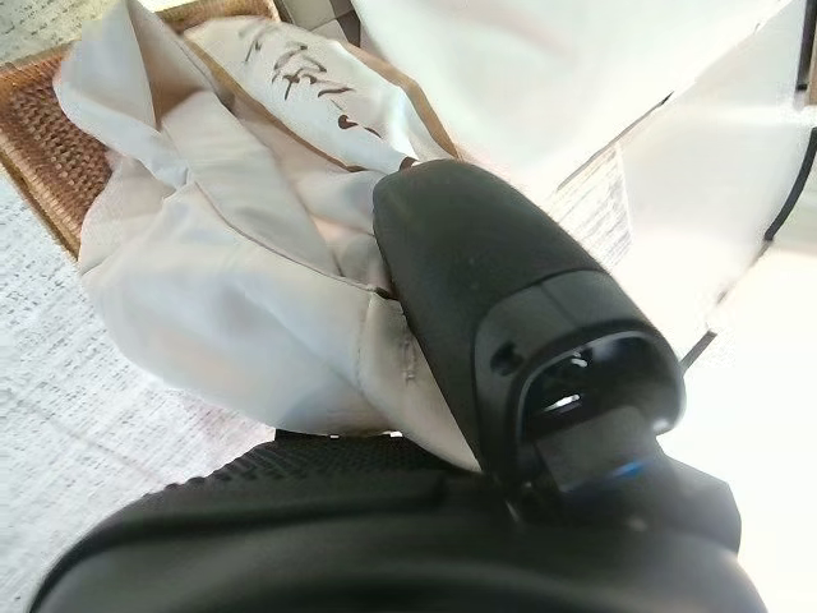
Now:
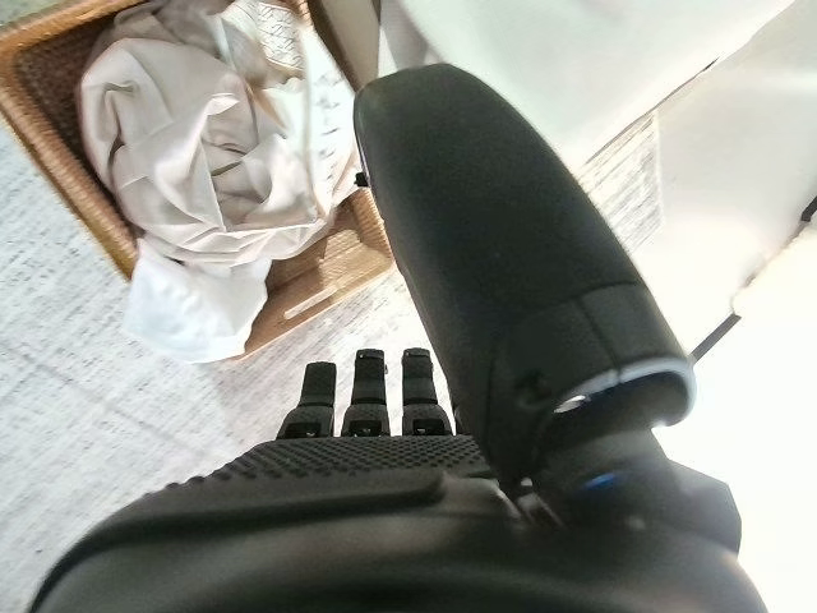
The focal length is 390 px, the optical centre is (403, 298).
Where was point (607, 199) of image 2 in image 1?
[579, 225]
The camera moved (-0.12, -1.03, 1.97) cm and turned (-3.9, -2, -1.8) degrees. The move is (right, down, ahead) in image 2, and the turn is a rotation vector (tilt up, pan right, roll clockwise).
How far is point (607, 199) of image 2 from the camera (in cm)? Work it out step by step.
Match in image 1: (579, 225)
Lens distortion: small
Without the rotation = (579, 225) rotated by (3.9, 2, 1.8) degrees = (601, 202)
Shift in x = 601 − 607 = -6 px, too small to triangulate
Depth by eye ≈ 156.0 cm
